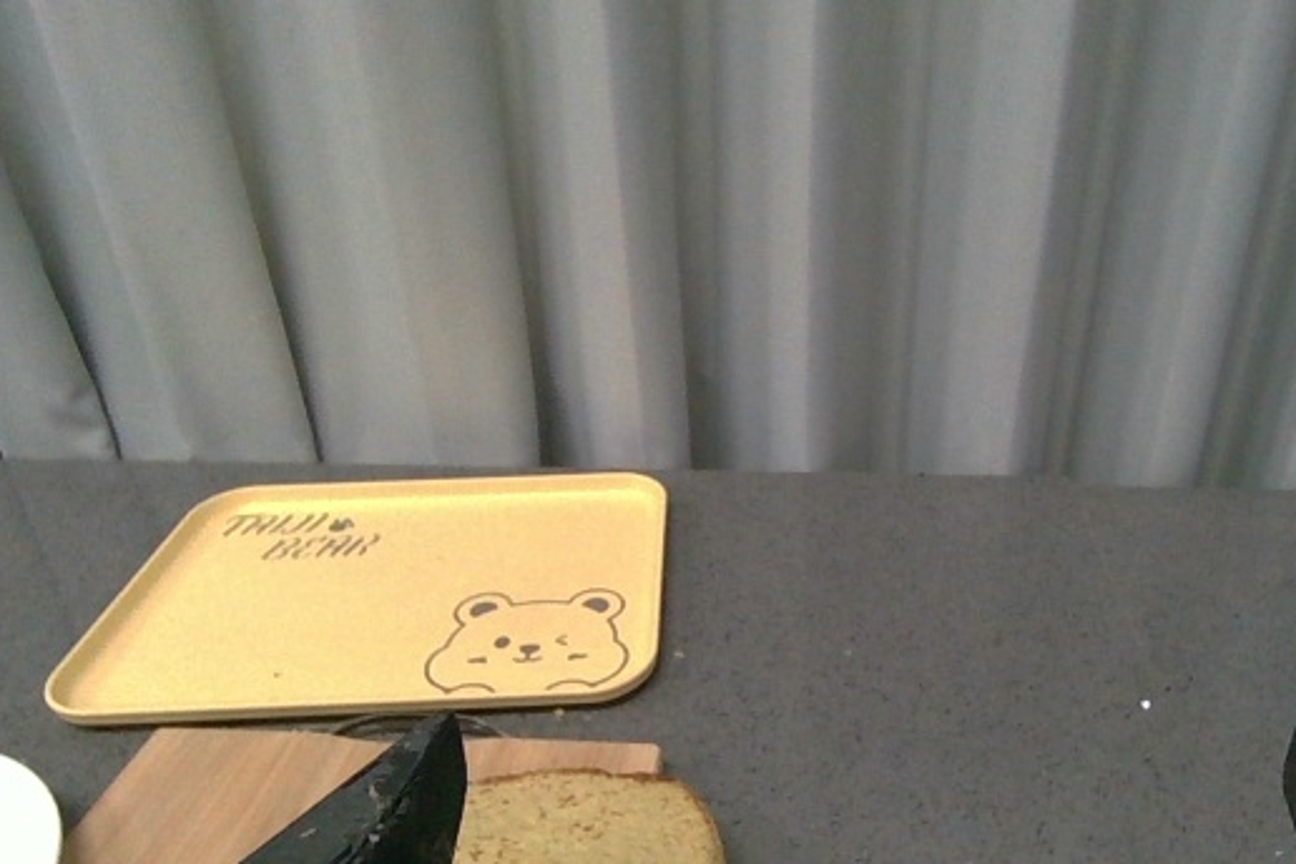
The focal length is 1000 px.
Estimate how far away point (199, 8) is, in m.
0.578
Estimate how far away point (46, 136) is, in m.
0.614
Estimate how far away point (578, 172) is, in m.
0.619
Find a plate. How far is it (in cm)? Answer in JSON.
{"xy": [13, 827], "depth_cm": 39.8}
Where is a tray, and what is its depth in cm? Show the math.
Location: (465, 591)
Edge pixels: (105, 609), (660, 586)
Apparent size = sqrt((660 - 105)^2 + (609 - 586)^2) = 555 px
Real size: about 30.9 cm
Distance from the camera = focal length * real size / apparent size = 1000 * 30.9 / 555 = 55.7 cm
